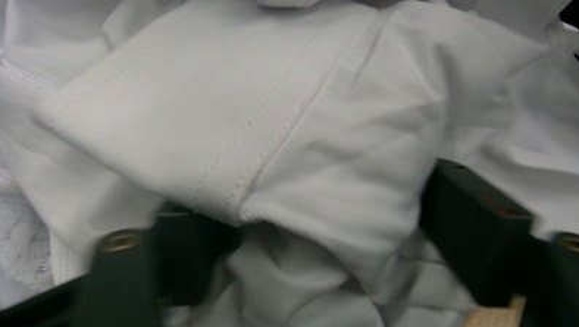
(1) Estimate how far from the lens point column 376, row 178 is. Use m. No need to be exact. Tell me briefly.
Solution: Close to 0.07 m.
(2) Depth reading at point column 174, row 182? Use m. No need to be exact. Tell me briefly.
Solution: About 0.07 m.
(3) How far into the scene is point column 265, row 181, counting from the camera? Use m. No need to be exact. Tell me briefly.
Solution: 0.07 m from the camera.
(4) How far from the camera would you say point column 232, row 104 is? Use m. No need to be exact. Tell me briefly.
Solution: It's about 0.08 m away.
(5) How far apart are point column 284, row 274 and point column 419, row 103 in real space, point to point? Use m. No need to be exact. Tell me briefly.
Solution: Somewhere around 0.05 m.
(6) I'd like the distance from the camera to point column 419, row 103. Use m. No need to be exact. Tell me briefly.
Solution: About 0.08 m.
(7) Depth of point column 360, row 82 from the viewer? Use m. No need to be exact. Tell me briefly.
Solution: I'd estimate 0.08 m.
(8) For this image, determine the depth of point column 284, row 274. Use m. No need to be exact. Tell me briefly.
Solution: That's 0.08 m.
